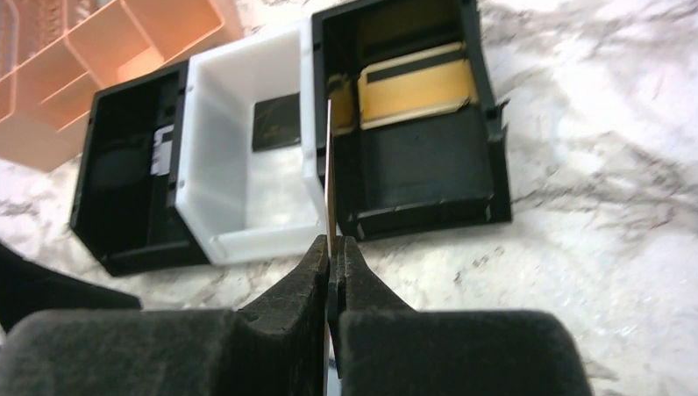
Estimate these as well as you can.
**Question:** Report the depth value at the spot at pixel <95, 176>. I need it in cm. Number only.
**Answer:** 35.7

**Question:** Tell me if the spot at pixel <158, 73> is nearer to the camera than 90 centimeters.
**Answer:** Yep

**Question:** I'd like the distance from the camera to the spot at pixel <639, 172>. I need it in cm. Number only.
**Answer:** 25.8

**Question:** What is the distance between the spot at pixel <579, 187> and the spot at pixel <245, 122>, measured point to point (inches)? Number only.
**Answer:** 11.9

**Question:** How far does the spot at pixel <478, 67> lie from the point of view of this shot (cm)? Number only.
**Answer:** 23.9

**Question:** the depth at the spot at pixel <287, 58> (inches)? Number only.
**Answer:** 12.9

